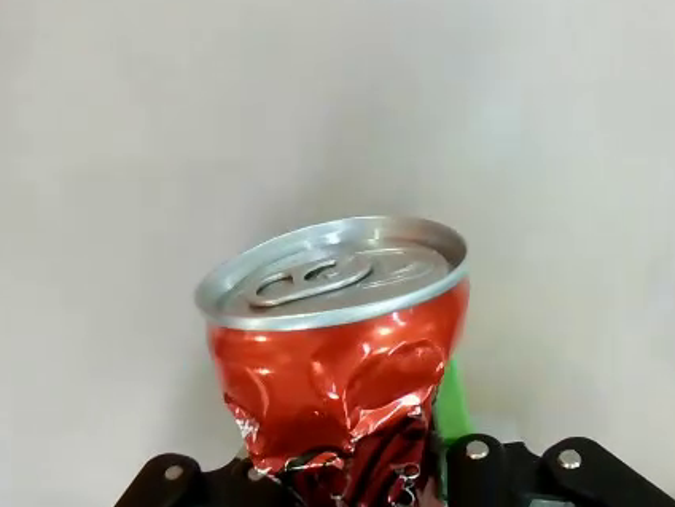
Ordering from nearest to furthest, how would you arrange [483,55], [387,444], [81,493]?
[387,444], [483,55], [81,493]

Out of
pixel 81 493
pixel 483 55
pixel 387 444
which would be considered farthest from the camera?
pixel 81 493

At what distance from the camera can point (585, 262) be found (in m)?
0.18

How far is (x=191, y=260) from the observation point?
18.9cm

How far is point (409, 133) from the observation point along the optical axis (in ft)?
0.57

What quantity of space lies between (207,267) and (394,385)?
0.340 feet

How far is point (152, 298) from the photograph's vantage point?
19.3 cm

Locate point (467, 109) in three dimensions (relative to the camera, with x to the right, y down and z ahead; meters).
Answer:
(0.040, -0.045, 0.172)

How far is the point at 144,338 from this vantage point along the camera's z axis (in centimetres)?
19.7

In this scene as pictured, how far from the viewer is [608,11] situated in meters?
0.16

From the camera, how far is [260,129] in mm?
179

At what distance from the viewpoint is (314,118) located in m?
0.18

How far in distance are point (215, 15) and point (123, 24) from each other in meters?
0.03

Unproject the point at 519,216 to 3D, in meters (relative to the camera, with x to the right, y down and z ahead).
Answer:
(0.058, -0.012, 0.177)

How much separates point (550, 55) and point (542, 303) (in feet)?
0.27

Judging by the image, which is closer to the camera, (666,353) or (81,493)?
(666,353)

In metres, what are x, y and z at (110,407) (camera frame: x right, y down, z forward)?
(-0.087, 0.058, 0.204)

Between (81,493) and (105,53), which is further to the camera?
(81,493)

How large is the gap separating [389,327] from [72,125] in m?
0.14

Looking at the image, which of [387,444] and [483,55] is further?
[483,55]

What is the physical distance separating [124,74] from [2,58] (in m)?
0.06

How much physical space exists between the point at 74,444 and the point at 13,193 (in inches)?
3.98

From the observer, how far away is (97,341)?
0.20m
